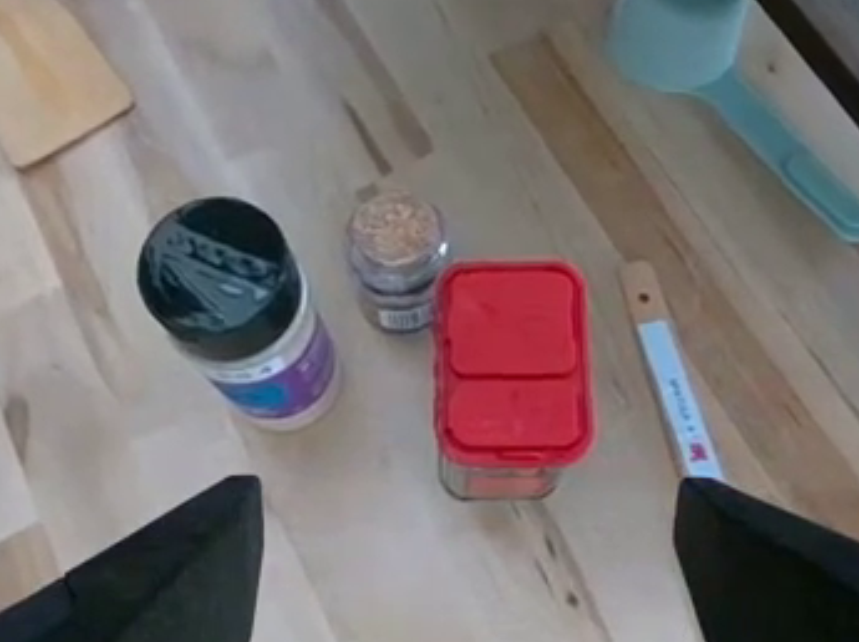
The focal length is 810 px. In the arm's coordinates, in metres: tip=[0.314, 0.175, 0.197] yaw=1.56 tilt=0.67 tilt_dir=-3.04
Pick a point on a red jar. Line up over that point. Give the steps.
Red jar: pixel (514, 394)
Going straight down, the gripper lands at: (472, 583)
Error right in the picture: about 0.014 m
Error up in the picture: about 0.052 m
Picture right, in the arm's axes = (cos(yaw), sin(yaw)) = (cos(1.56), sin(1.56)) = (0.011, 1.000)
Picture up, in the arm's axes = (-sin(yaw), cos(yaw)) = (-1.000, 0.011)
Move = error right * picture right + error up * picture up = 0.014 * (0.011, 1.000) + 0.052 * (-1.000, 0.011) = (-0.052, 0.015) m
Goal = tip + move = (0.314, 0.175) + (-0.052, 0.015) = (0.262, 0.190) m
Length of the move = sqrt((-0.052)^2 + 0.015^2) = 0.054 m
Lined up to begin with (within 0.02 m)? 0.054 >= 0.02, so no
